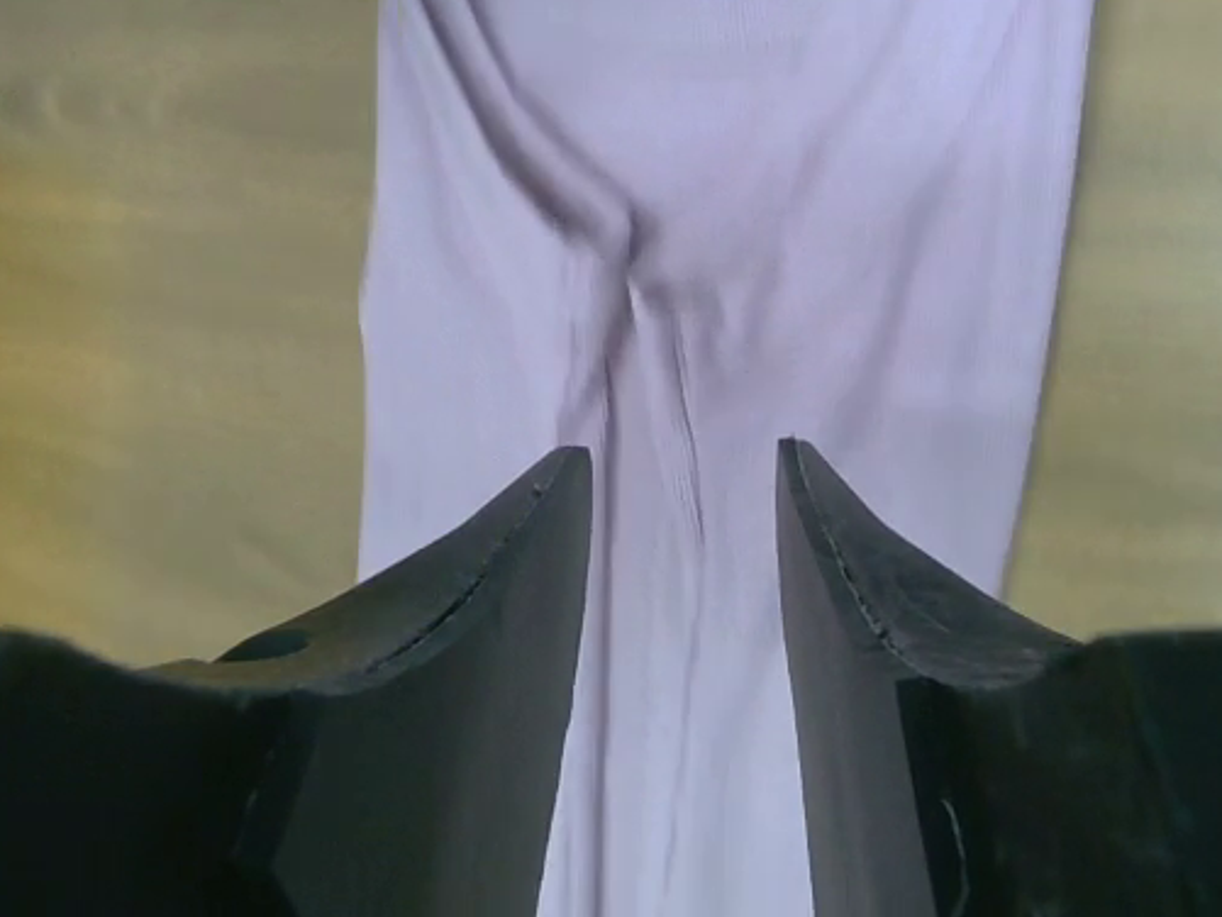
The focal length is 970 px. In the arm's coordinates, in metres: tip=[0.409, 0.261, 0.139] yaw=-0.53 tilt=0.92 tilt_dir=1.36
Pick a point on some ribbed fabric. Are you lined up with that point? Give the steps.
Ribbed fabric: pixel (735, 18)
Going straight down, the gripper lands at: (854, 409)
Gap right in the image ≈ -0.027 m
Gap up in the image ≈ 0.100 m
Image right, in the arm's axes = (cos(yaw), sin(yaw)) = (cos(-0.53), sin(-0.53)) = (0.863, -0.506)
Image up, in the arm's axes = (-sin(yaw), cos(yaw)) = (0.506, 0.863)
Move = gap right × image right + gap up × image up = -0.027 × (0.863, -0.506) + 0.100 × (0.506, 0.863) = (0.027, 0.100) m
Goal = tip + move = (0.409, 0.261) + (0.027, 0.100) = (0.436, 0.361) m
Length of the move = √(0.027² + 0.100²) = 0.104 m
Lined up (within 0.02 m)? 0.104 ≥ 0.02, so no
